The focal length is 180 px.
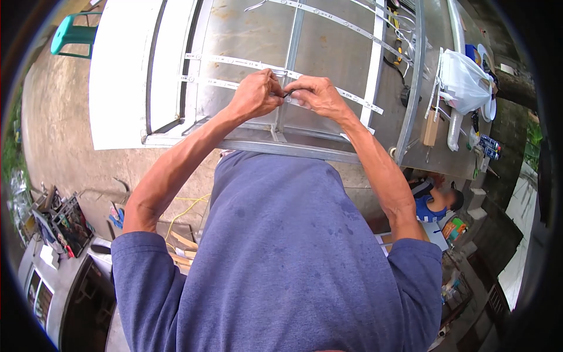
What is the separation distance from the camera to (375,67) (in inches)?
13.83

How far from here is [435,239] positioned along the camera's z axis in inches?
53.78

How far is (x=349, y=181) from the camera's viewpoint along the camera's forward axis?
1550 mm

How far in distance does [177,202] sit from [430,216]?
2321 millimetres

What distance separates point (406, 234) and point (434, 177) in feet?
5.25

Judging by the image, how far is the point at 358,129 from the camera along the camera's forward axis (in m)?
0.31

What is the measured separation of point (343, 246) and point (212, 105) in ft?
1.56

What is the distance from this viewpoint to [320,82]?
29.7 centimetres

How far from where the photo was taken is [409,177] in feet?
4.80

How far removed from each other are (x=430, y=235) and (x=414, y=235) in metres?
1.99

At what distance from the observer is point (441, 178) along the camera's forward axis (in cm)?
124.4

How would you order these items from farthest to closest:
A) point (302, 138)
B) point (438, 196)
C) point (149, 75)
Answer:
point (438, 196) → point (302, 138) → point (149, 75)

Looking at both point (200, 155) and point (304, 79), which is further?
point (304, 79)

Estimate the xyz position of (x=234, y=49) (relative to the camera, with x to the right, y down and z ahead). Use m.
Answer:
(-0.115, -0.358, 0.384)

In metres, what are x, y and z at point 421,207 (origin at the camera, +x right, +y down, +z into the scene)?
(1.326, 0.238, 1.249)

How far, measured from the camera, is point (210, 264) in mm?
172

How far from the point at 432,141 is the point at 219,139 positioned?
0.82 metres

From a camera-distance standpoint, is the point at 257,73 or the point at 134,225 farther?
the point at 257,73

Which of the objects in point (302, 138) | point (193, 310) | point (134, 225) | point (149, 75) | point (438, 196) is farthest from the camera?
point (438, 196)

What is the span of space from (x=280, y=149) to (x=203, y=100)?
29.6cm

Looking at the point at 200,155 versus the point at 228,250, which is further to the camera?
the point at 200,155

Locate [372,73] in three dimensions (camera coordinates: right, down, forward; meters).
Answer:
(0.248, -0.281, 0.360)

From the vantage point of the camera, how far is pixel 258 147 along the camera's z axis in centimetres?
32.9
